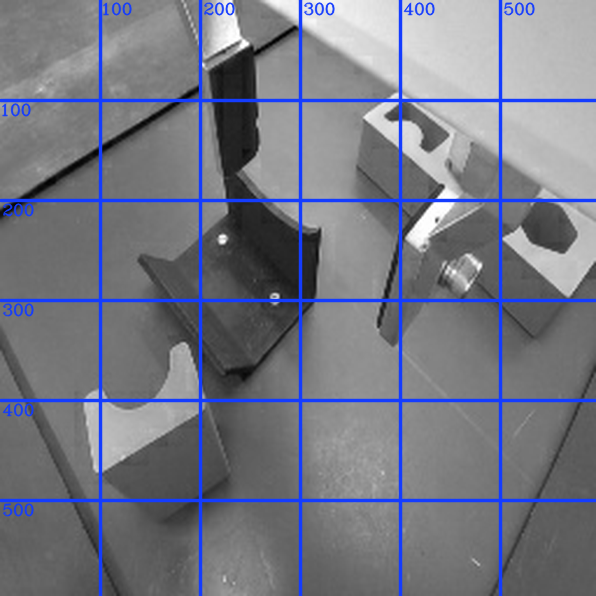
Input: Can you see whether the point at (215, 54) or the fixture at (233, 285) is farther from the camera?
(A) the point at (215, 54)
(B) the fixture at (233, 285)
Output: (B)
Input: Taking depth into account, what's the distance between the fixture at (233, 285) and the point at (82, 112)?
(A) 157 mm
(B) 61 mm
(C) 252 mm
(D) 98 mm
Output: (C)
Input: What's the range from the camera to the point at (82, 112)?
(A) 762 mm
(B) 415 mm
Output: (B)
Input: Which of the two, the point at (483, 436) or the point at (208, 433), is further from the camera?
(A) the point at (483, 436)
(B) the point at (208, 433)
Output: (A)
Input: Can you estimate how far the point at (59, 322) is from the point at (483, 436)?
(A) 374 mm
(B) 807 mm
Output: (A)
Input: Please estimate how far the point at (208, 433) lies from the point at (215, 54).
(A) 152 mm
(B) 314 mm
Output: (A)
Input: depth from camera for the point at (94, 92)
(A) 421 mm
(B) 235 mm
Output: (A)
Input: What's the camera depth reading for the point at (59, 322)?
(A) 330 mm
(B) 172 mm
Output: (A)
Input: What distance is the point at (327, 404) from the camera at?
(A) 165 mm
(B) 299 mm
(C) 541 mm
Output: (B)
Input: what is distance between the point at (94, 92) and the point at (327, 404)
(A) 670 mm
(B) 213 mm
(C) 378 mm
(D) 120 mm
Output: (C)
